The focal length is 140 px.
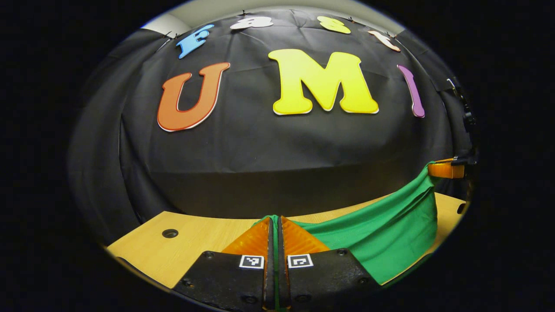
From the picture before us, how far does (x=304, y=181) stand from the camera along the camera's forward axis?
0.360 meters

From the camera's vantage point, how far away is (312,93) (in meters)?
0.366

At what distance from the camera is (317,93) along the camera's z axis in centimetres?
36.5

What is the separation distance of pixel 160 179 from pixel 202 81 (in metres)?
0.408

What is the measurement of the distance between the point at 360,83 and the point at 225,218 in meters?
0.674

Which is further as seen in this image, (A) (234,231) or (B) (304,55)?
(B) (304,55)

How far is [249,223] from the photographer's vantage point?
349 millimetres

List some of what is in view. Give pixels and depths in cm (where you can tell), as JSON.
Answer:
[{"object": "light wood-grain worktop", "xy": [195, 242], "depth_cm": 23.2}, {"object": "green shirt", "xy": [383, 234]}, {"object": "creased black cloth wall", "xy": [269, 146], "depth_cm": 35.9}]

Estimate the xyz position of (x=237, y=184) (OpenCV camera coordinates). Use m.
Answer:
(-0.107, 0.086, 0.355)

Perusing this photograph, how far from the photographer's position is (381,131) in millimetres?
345

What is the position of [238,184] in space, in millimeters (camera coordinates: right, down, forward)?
(-104, 86, 355)

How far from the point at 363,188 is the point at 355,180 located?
0.052 meters

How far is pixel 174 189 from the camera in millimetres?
346

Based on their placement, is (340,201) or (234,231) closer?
(234,231)

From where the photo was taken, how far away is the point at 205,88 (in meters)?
0.363

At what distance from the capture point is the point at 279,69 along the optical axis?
0.375 metres

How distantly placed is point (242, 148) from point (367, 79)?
51.0 centimetres
